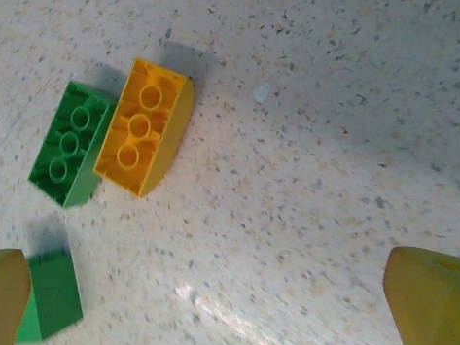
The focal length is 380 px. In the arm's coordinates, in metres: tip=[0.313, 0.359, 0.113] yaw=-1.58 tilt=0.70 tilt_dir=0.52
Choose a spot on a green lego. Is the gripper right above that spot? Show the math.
Green lego: pixel (73, 145)
Spot straight below the gripper: (284, 223)
Offset right in the image ≈ -0.112 m
Offset up in the image ≈ 0.041 m
Image right, in the arm's axes = (cos(yaw), sin(yaw)) = (cos(-1.58), sin(-1.58)) = (-0.009, -1.000)
Image up, in the arm's axes = (-sin(yaw), cos(yaw)) = (1.000, -0.009)
Move = offset right × image right + offset up × image up = -0.112 × (-0.009, -1.000) + 0.041 × (1.000, -0.009) = (0.042, 0.112) m
New position = tip + move = (0.313, 0.359) + (0.042, 0.112) = (0.355, 0.471) m
Length of the move = √(0.042² + 0.112²) = 0.120 m
Lined up (within 0.02 m)? 0.120 ≥ 0.02, so no
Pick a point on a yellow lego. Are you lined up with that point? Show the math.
Yellow lego: pixel (142, 126)
Spot straight below the gripper: (284, 223)
Offset right in the image ≈ -0.066 m
Offset up in the image ≈ 0.048 m
Image right, in the arm's axes = (cos(yaw), sin(yaw)) = (cos(-1.58), sin(-1.58)) = (-0.009, -1.000)
Image up, in the arm's axes = (-sin(yaw), cos(yaw)) = (1.000, -0.009)
Move = offset right × image right + offset up × image up = -0.066 × (-0.009, -1.000) + 0.048 × (1.000, -0.009) = (0.049, 0.066) m
New position = tip + move = (0.313, 0.359) + (0.049, 0.066) = (0.362, 0.425) m
Length of the move = √(0.049² + 0.066²) = 0.082 m
Lined up (within 0.02 m)? 0.082 ≥ 0.02, so no
